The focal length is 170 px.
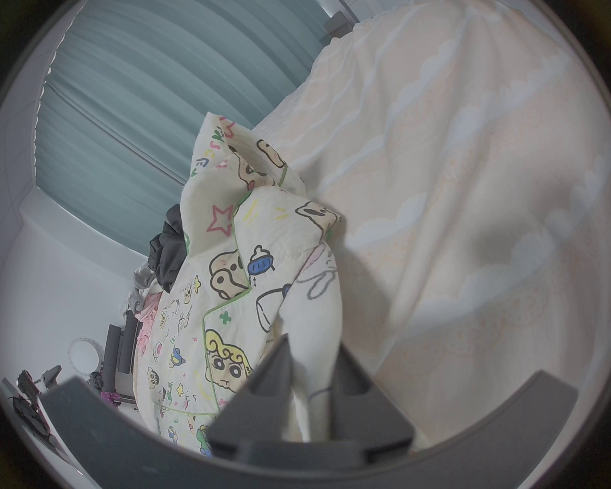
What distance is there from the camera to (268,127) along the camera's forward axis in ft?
1.770

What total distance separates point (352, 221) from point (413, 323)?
0.074 meters

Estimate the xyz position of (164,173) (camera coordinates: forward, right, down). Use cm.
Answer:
(117.3, -127.4, -64.1)

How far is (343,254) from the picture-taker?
0.109 meters

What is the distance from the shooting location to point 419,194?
0.078 metres

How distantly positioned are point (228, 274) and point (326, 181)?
119mm

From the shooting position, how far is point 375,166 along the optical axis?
116 mm

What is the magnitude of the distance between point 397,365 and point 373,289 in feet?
0.133

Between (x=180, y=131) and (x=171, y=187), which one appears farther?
(x=171, y=187)

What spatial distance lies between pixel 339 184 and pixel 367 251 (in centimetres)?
7.2

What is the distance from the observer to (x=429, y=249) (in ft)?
0.230

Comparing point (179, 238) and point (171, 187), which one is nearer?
point (179, 238)

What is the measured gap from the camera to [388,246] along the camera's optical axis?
0.285 feet

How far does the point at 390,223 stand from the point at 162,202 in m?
2.071

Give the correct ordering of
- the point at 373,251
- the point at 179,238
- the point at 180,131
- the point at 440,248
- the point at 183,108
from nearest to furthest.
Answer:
the point at 440,248
the point at 373,251
the point at 179,238
the point at 183,108
the point at 180,131

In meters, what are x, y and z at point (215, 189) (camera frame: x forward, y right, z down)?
(0.104, -0.062, -0.038)

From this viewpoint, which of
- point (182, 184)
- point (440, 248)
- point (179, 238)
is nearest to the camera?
point (440, 248)

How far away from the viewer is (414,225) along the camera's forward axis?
0.077 metres

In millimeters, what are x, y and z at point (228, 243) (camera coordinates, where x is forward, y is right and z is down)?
(117, -57, -1)

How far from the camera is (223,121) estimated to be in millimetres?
116

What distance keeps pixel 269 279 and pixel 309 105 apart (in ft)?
1.110

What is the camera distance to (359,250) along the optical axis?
101 millimetres

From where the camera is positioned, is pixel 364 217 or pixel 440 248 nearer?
pixel 440 248
